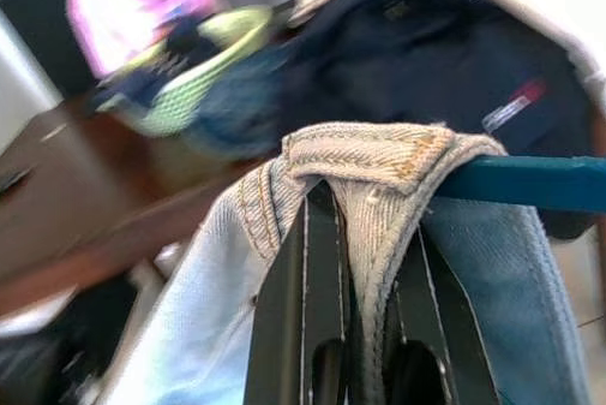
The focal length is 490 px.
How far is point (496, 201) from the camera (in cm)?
8.7
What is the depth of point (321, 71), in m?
0.483
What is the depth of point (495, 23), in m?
0.474
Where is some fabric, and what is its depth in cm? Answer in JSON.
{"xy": [383, 171], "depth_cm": 8.3}
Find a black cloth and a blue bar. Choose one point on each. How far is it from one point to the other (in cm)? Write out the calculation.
Black cloth: pixel (407, 47), depth ≈ 47.7 cm
Blue bar: pixel (583, 183), depth ≈ 7.7 cm
Gap across the image ≈ 9.8 cm
Depth gap = 47.7 - 7.7 = 40.0 cm
Total distance = √(gap across the image² + depth gap²) = √(9.8² + 40.0²) = 41.2 cm
